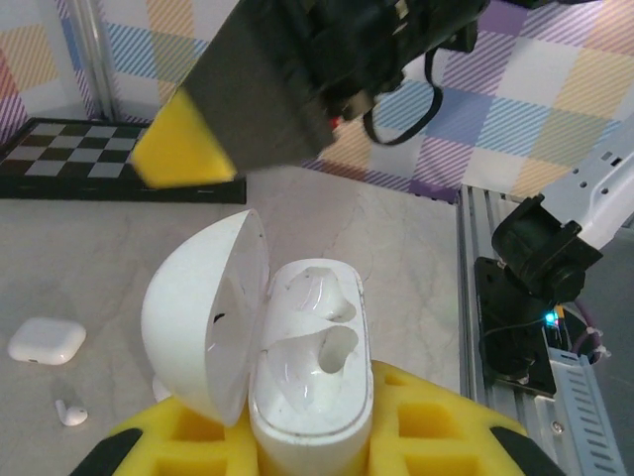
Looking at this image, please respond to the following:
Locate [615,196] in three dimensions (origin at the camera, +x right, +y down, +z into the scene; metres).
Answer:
(0.263, -0.037, 0.333)

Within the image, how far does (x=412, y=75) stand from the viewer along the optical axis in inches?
24.91

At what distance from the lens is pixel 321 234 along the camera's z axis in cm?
55.8

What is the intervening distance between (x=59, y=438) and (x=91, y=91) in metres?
0.693

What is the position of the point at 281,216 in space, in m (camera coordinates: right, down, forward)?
(-0.044, -0.034, 0.580)

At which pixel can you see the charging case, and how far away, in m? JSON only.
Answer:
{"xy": [309, 377], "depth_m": 0.065}

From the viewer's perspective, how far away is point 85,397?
341 mm

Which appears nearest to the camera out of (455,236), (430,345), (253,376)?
(253,376)

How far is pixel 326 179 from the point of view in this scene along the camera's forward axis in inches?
26.59

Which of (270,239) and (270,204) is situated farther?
(270,204)

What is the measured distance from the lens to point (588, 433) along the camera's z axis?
1.199ft

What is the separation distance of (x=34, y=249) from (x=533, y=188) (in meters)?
0.775

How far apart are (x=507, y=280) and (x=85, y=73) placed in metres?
0.820

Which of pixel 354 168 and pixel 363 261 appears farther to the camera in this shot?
pixel 354 168

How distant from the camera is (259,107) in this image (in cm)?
13.8

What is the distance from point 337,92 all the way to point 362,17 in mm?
31

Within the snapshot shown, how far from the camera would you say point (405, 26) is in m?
0.182

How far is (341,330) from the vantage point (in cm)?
7.2
